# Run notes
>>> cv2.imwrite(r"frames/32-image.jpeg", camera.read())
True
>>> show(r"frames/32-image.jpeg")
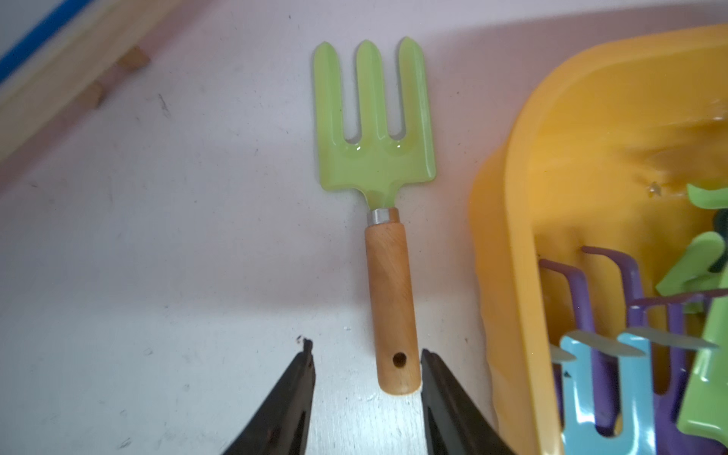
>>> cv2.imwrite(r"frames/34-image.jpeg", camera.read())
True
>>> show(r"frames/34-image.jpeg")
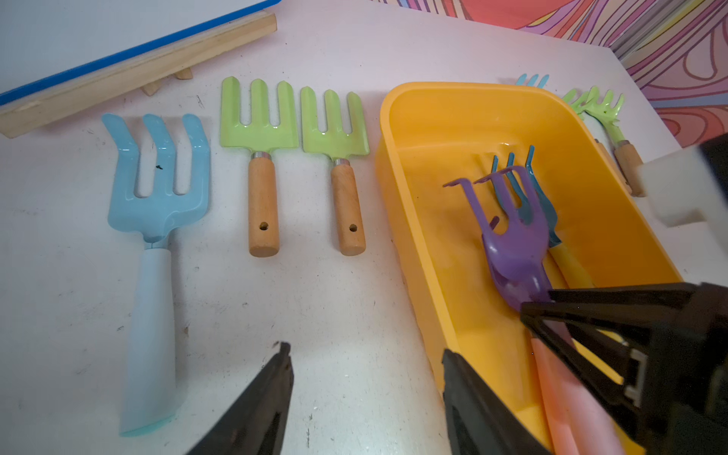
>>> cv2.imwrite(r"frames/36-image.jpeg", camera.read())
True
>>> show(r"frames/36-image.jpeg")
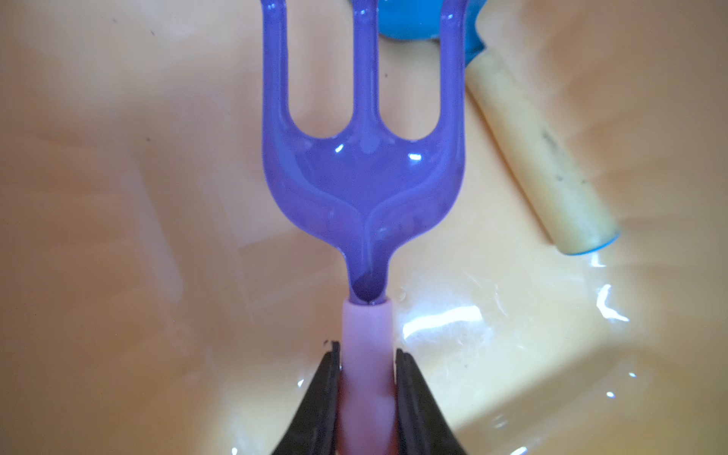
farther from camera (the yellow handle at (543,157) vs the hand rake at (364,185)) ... The yellow handle
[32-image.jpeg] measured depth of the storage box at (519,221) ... 8.6 centimeters
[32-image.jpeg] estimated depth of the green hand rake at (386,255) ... 13.0 centimeters
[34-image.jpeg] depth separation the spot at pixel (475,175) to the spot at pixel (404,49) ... 6.5 centimeters
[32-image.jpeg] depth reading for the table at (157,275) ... 14.7 centimeters
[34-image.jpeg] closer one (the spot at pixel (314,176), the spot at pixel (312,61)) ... The spot at pixel (314,176)
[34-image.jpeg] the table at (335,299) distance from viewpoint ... 21.1 centimeters
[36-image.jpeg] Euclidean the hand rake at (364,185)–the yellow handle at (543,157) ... 8.8 centimeters
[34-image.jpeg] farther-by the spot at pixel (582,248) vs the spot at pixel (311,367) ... 10.6 centimeters
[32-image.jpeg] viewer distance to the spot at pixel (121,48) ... 12.3 centimeters
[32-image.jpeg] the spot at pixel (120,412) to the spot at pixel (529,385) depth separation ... 5.9 centimeters
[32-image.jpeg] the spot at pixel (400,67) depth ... 16.0 centimeters
